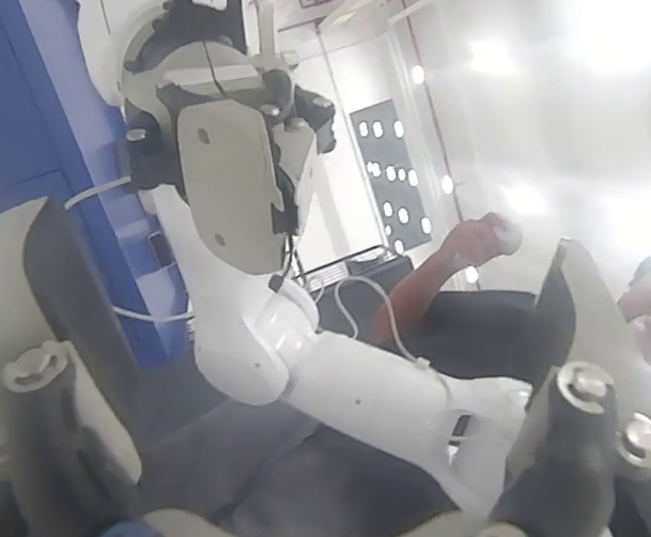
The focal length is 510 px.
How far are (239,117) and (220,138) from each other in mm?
12

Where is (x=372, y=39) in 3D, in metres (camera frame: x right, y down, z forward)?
(0.743, -3.602, 7.797)

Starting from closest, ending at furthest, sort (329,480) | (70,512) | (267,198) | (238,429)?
(70,512) → (267,198) → (329,480) → (238,429)

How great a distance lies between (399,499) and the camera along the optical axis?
716mm

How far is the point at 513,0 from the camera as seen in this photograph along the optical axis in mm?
5533

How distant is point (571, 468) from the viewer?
73mm

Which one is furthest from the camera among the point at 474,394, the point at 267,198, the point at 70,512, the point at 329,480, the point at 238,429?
the point at 238,429

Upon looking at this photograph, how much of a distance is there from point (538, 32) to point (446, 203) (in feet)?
9.24

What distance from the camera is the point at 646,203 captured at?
16.029 ft

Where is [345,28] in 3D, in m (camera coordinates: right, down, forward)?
(0.323, -3.784, 7.806)

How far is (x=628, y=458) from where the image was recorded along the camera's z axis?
0.08 meters

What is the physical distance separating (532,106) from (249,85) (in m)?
6.29

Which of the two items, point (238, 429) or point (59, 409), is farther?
point (238, 429)

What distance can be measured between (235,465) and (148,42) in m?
0.73

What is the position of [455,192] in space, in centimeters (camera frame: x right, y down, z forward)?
(193.9, -113.6, 756.5)

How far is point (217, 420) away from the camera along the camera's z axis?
0.88 meters

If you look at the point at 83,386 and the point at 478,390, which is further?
the point at 478,390

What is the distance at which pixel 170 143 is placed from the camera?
19.0 centimetres

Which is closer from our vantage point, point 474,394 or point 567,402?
point 567,402

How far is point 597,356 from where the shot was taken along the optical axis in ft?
0.31

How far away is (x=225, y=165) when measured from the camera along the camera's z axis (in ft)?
0.54

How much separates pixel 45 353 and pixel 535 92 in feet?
21.00

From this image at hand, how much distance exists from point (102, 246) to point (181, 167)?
581 mm
